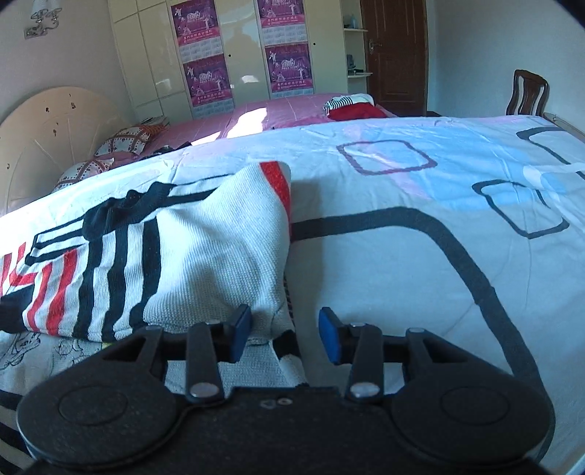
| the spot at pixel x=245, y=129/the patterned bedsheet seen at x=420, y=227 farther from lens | the spot at pixel x=245, y=129 |
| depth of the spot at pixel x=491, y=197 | 9.6 inches |
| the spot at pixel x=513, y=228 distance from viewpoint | 8.1 inches |
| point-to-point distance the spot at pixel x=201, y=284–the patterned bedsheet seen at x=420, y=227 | 7.5 inches |
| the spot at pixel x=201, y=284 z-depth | 7.0 inches |
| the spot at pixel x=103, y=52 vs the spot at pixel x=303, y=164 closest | the spot at pixel x=303, y=164 |
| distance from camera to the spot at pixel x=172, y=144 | 58.8 inches |
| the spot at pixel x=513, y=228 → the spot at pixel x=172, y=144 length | 67.3 inches |
